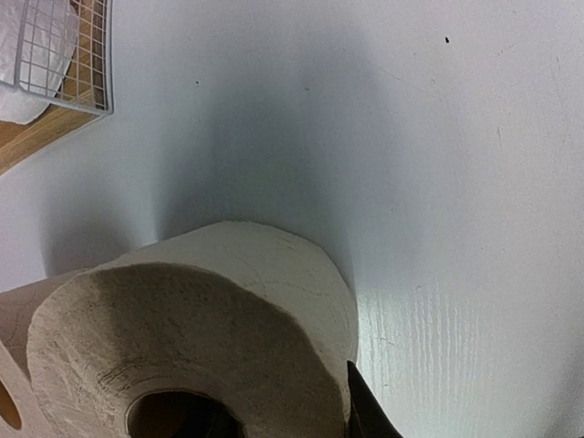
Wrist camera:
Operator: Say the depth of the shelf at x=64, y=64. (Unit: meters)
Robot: 0.171 m from the camera.
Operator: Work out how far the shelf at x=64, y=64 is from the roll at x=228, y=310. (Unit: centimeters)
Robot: It comes to 22.9 cm.
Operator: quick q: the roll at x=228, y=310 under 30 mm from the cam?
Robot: no
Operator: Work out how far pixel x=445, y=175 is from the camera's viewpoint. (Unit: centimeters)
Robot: That's 15.0 cm.
